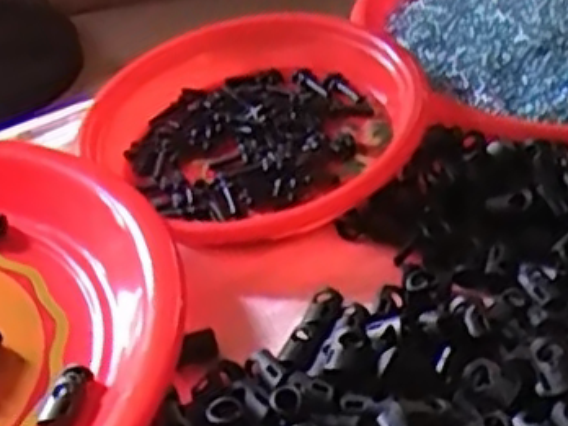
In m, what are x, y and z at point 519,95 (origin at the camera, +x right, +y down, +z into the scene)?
(0.111, -0.055, 0.438)

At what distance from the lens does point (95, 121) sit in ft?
1.484

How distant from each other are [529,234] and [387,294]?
6.6cm

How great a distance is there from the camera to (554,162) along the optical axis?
392 millimetres

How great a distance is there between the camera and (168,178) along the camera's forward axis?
445mm

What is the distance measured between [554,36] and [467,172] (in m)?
0.102

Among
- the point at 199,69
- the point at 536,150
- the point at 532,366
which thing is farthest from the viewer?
the point at 199,69

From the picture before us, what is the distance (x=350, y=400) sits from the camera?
322mm

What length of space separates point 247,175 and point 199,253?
5.3cm

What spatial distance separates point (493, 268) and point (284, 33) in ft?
0.596

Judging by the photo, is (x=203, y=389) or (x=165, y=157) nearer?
(x=203, y=389)

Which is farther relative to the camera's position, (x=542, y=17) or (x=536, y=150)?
(x=542, y=17)

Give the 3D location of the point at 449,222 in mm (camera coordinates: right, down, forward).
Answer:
(68, 4, 383)

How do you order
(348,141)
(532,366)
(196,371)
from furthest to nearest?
(348,141) → (196,371) → (532,366)

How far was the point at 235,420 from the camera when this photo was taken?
31.8 centimetres

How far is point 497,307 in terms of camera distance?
1.167 feet

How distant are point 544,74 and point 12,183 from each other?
0.255 metres

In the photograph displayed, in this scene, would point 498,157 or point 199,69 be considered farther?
point 199,69

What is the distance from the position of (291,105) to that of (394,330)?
15.6 centimetres

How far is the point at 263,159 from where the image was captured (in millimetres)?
431

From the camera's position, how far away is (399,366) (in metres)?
0.326

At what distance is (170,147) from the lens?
1.491ft

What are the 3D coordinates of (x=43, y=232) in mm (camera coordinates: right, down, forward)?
(-108, 9, 420)
